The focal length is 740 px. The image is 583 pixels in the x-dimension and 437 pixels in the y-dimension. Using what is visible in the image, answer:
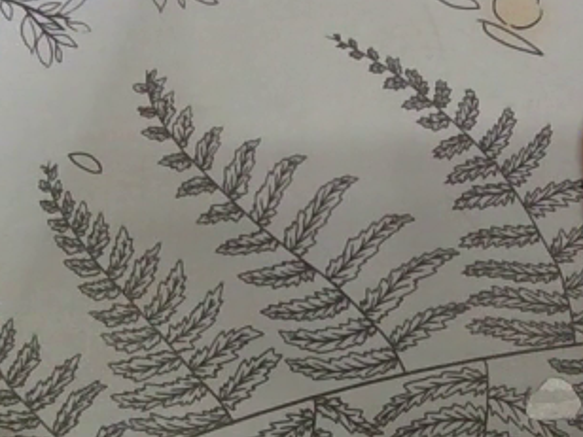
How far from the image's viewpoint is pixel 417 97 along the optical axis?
0.108 m

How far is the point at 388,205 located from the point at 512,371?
2.9cm

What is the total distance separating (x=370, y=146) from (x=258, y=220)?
0.019 m

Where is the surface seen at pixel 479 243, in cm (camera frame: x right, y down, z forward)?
(2.7, 0.4, 10.5)

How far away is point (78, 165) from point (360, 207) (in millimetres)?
41

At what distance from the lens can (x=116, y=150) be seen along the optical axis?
108 millimetres

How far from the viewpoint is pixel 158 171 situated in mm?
108

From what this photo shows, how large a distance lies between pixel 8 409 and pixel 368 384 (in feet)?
0.164

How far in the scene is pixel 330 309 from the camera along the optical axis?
0.105 m

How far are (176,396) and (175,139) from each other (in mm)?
37

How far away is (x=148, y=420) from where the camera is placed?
0.339 ft

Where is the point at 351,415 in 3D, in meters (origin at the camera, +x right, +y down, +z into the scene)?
(0.008, 0.027, 0.103)

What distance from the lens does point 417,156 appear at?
0.351 feet

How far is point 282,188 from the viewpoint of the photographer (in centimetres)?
10.7

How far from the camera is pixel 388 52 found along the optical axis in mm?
109

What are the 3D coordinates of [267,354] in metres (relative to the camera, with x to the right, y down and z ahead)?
(-0.003, 0.019, 0.104)

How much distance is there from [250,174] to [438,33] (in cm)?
3.5

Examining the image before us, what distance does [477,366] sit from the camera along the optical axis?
4.05 inches
